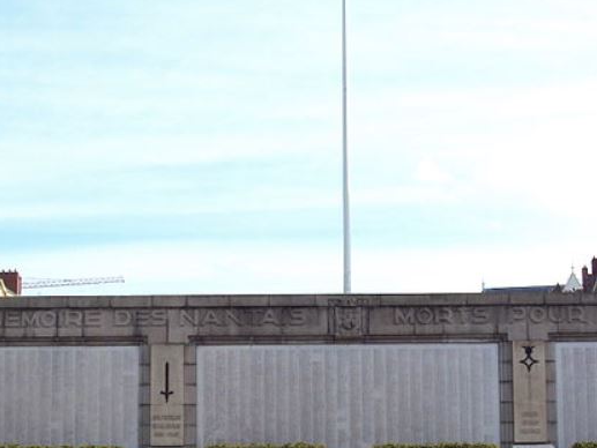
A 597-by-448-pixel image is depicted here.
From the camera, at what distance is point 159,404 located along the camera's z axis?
2860 centimetres

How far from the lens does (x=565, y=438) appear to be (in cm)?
2856

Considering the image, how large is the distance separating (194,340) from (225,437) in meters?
2.60

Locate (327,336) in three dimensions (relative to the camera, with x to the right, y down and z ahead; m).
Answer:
(0.74, 2.90, 28.87)

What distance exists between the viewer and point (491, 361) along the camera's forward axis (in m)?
28.9

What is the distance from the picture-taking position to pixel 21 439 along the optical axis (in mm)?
28567

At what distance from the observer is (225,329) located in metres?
28.9

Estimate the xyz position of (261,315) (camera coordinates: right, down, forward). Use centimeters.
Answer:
(-95, 236, 2891)

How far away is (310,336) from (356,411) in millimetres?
2260

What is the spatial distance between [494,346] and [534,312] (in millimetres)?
1368

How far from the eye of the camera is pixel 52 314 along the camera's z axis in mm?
29052

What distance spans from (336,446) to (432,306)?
14.3ft

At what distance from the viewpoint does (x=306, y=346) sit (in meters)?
28.9

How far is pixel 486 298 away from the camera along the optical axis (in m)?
29.1

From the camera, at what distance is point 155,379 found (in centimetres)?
2871

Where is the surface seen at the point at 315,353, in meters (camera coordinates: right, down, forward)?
(0.45, 3.35, 28.87)

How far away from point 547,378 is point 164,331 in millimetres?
9964

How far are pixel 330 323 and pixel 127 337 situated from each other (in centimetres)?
520
